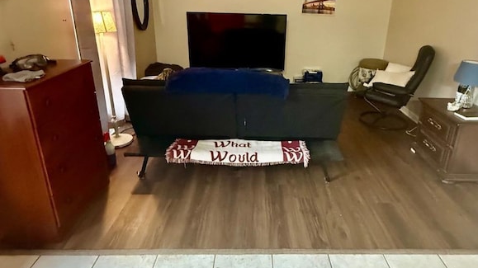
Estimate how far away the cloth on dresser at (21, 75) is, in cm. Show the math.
Endpoints: (2, 79), (44, 73)
Physical size ≈ 23.8 cm
Size in pixels = √((44 - 2)² + (79 - 73)²) = 42 px
Focal length ≈ 300 px
Distance from the camera = focal length · physical size / size in pixels = 300 · 23.8 / 42 = 170.0 cm
